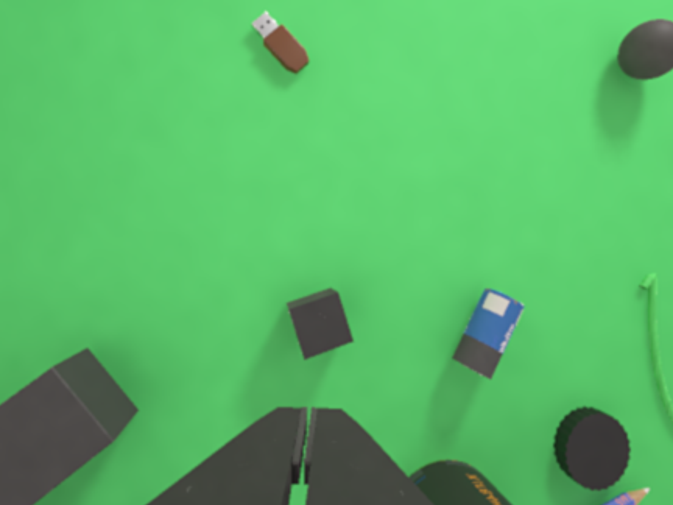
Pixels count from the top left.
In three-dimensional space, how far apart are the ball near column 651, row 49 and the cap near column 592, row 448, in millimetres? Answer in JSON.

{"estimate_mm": 267}

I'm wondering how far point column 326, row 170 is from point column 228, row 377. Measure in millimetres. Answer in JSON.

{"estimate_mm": 137}

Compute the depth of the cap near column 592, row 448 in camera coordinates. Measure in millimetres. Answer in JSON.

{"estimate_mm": 278}

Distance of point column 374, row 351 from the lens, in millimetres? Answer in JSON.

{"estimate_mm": 265}

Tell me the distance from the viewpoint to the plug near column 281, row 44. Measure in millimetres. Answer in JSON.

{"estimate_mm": 246}

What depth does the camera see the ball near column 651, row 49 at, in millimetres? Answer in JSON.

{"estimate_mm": 261}

